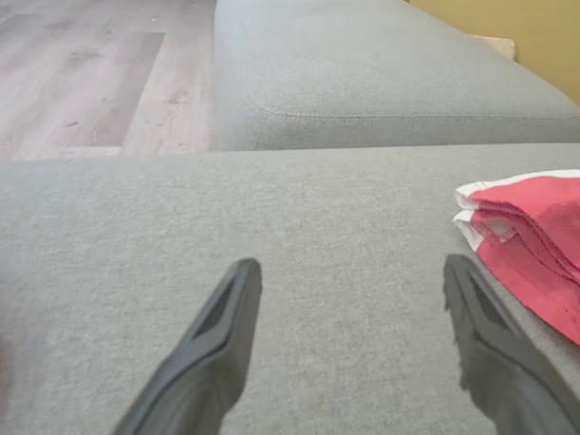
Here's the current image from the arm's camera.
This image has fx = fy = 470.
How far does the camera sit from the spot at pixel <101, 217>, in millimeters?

Approx. 311 millimeters

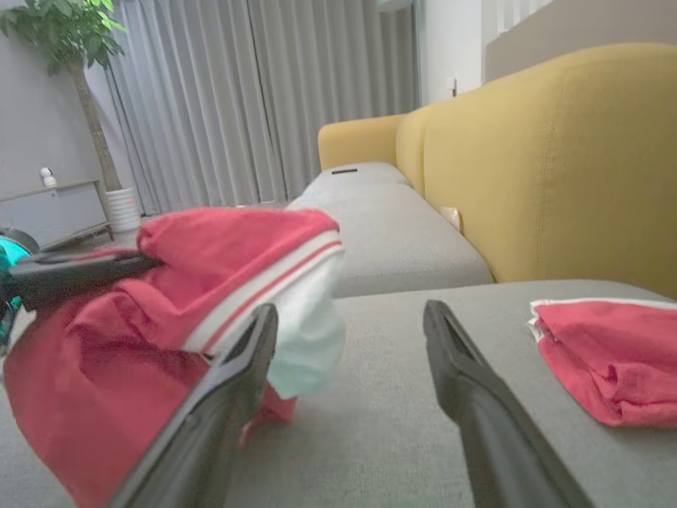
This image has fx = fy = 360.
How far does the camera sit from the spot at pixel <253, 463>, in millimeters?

Approx. 244 millimeters

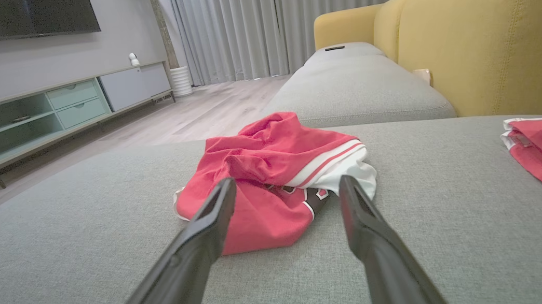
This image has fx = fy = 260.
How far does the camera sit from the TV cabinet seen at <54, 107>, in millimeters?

Approx. 1957 millimeters

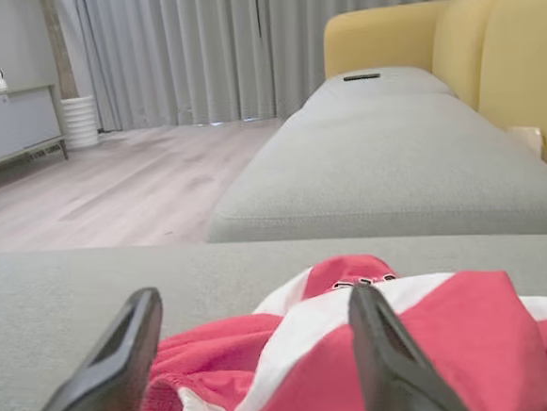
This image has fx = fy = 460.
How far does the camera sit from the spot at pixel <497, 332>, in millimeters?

Approx. 196 millimeters

